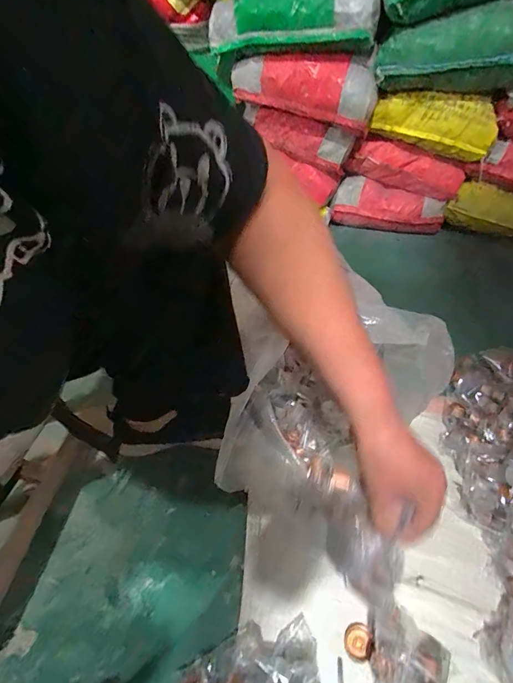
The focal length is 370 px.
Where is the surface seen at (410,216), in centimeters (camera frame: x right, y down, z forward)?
(47.4, -37.9, 109.3)

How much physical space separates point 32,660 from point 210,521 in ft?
0.847

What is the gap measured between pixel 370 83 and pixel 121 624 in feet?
3.557

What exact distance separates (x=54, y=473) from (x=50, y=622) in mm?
205

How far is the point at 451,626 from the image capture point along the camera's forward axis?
450 millimetres

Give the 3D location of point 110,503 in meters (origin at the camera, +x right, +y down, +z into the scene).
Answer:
(-0.229, 0.259, 0.609)

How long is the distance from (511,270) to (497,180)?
0.823ft

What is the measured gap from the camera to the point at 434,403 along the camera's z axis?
0.700m

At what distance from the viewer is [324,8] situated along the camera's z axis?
70.9cm

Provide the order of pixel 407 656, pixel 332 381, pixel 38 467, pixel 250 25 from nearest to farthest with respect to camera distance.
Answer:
pixel 332 381 → pixel 407 656 → pixel 38 467 → pixel 250 25

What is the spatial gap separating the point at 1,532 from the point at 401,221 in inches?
46.22

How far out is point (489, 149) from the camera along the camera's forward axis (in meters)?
0.870

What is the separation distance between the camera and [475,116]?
0.847 meters

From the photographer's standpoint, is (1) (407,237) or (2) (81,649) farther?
(1) (407,237)

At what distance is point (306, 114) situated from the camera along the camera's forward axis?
90.7cm

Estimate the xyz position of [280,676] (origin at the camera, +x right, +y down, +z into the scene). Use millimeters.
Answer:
(29, 372, 405)

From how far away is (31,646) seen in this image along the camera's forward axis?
1.622 ft

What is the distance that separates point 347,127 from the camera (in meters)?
0.905

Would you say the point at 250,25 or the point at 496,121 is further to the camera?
the point at 496,121

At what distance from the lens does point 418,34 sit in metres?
0.732

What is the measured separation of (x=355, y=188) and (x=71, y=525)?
1.060 m

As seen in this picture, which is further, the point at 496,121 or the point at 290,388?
the point at 496,121

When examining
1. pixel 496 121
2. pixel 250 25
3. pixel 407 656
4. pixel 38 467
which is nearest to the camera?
pixel 407 656
